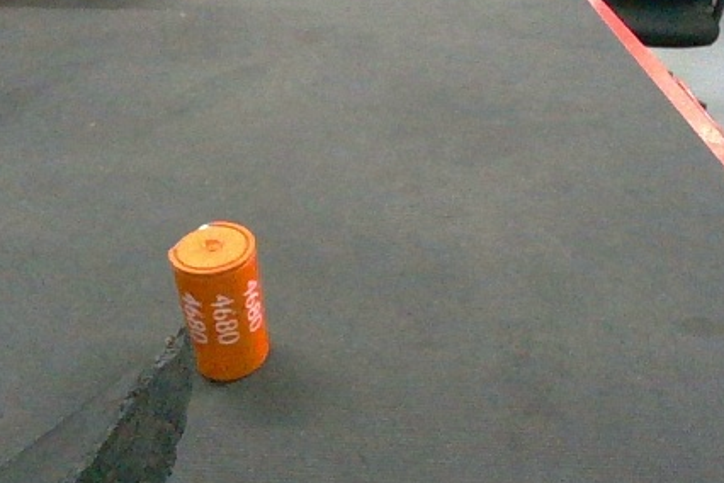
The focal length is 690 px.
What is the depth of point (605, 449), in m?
0.354
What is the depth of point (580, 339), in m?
0.426
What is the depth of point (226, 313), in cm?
36.0
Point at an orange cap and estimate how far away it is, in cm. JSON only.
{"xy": [221, 301], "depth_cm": 35.5}
